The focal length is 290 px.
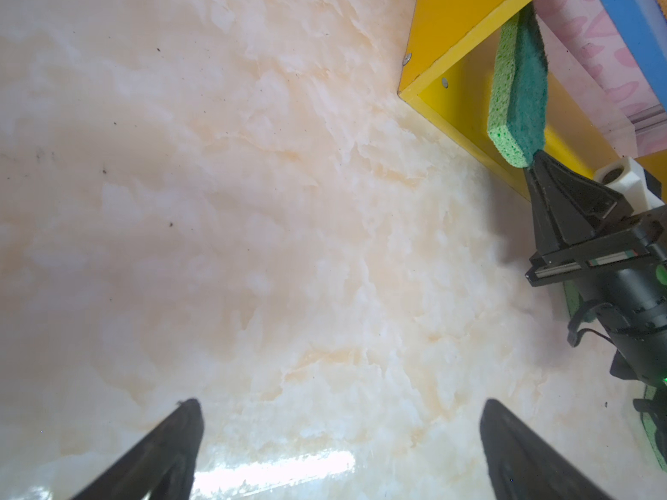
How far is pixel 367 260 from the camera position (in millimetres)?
223

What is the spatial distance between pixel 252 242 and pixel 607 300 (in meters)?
0.283

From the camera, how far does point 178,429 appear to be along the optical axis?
81 millimetres

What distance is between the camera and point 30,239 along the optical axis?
13.3 cm

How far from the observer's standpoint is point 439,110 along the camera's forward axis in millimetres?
271

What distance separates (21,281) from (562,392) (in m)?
0.483

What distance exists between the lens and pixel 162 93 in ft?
0.550

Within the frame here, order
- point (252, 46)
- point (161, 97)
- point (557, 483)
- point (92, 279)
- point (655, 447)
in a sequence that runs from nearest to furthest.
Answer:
point (557, 483) → point (92, 279) → point (161, 97) → point (252, 46) → point (655, 447)

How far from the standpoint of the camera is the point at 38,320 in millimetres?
131

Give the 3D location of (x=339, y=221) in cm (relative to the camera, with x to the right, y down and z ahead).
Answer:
(0.5, -2.0, 21.6)

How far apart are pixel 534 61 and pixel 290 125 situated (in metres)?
0.227

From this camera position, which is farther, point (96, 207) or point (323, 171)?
point (323, 171)

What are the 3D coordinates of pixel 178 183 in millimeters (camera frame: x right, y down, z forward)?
(-88, -35, 166)

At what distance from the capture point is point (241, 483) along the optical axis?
162mm

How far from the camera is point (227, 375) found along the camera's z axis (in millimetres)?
165

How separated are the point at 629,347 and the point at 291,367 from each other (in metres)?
0.277

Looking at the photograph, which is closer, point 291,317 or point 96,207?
point 96,207

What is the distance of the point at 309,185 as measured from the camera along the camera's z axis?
20.7 cm

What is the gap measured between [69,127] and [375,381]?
0.229 meters

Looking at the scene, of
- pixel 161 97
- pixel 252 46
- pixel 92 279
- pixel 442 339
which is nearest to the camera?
pixel 92 279

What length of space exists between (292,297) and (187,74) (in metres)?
0.142

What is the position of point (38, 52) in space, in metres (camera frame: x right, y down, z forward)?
(-0.143, -0.089, 0.143)
